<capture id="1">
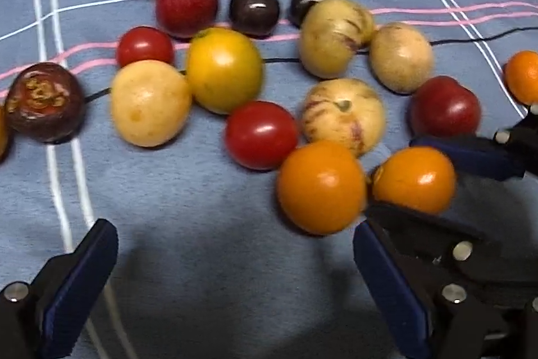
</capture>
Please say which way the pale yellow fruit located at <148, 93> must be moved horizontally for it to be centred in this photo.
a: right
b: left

a

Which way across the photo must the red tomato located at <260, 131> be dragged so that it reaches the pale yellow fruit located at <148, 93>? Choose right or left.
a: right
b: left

b

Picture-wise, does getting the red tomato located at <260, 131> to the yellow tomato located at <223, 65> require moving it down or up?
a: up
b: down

a

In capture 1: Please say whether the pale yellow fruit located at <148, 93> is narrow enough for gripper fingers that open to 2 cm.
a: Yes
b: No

b

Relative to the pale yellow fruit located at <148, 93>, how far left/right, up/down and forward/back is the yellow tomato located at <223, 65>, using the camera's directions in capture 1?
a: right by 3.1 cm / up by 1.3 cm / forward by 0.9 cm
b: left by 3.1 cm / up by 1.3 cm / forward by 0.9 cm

a

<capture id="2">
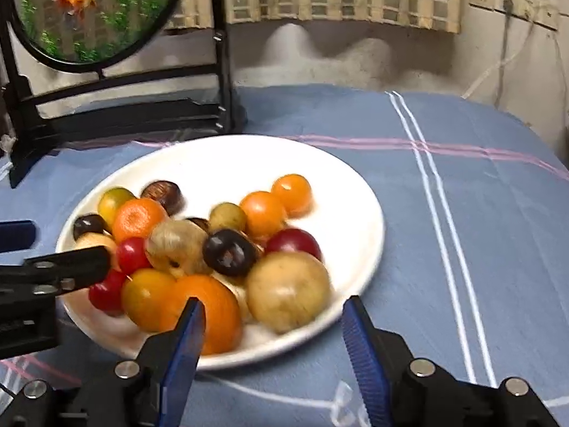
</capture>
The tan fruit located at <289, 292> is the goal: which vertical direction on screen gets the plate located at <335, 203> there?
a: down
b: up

a

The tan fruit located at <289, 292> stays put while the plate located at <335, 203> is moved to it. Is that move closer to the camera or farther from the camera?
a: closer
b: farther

a

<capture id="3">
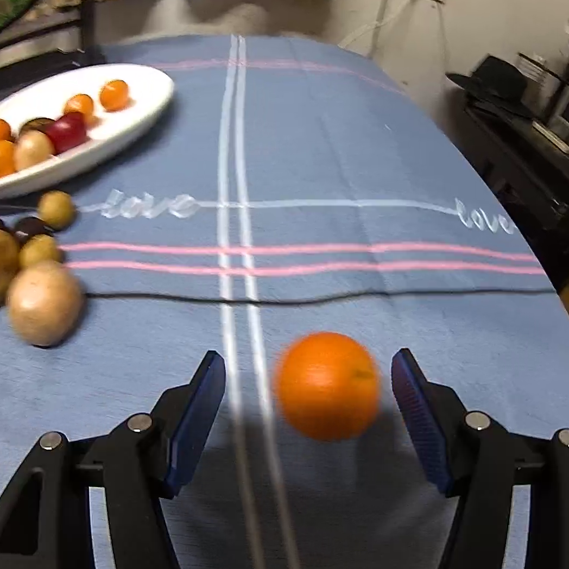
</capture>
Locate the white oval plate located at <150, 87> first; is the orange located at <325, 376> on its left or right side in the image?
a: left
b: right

b

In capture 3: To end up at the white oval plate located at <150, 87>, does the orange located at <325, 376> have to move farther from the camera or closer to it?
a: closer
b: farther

b

